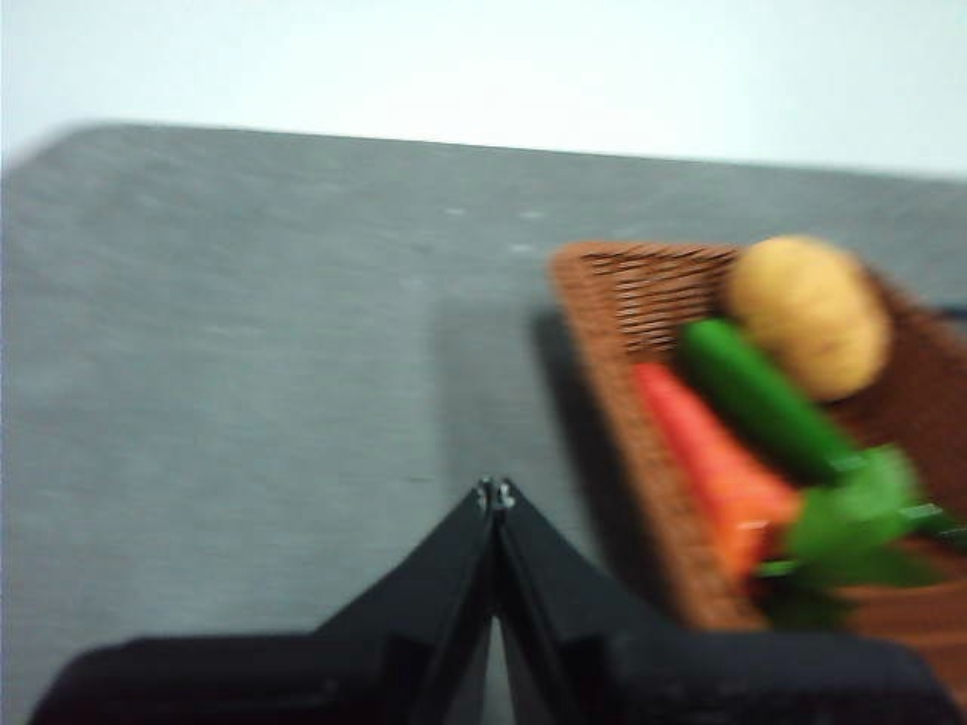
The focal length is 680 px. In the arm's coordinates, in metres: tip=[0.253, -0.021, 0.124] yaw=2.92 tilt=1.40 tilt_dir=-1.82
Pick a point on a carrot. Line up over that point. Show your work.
Carrot: pixel (712, 459)
Spot straight below the gripper: below the image
Offset right in the image: about 0.094 m
Offset up in the image: about 0.106 m
Image right, in the arm's axes = (cos(yaw), sin(yaw)) = (cos(2.92), sin(2.92)) = (-0.976, 0.220)
Image up, in the arm's axes = (-sin(yaw), cos(yaw)) = (-0.220, -0.976)
Move = offset right * image right + offset up * image up = 0.094 * (-0.976, 0.220) + 0.106 * (-0.220, -0.976) = (-0.115, -0.083) m
Goal = tip + move = (0.253, -0.021) + (-0.115, -0.083) = (0.138, -0.104) m
Length of the move = sqrt((-0.115)^2 + (-0.083)^2) = 0.142 m
Lined up to begin with (within 0.02 m)? 0.142 >= 0.02, so no
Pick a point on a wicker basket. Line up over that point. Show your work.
Wicker basket: pixel (635, 438)
Spot straight below the gripper: below the image
Offset right in the image: about 0.058 m
Offset up in the image: about 0.094 m
Image right, in the arm's axes = (cos(yaw), sin(yaw)) = (cos(2.92), sin(2.92)) = (-0.976, 0.220)
Image up, in the arm's axes = (-sin(yaw), cos(yaw)) = (-0.220, -0.976)
Move = offset right * image right + offset up * image up = 0.058 * (-0.976, 0.220) + 0.094 * (-0.220, -0.976) = (-0.077, -0.079) m
Goal = tip + move = (0.253, -0.021) + (-0.077, -0.079) = (0.176, -0.100) m
Length of the move = sqrt((-0.077)^2 + (-0.079)^2) = 0.110 m
Lined up to begin with (within 0.02 m)? 0.110 >= 0.02, so no
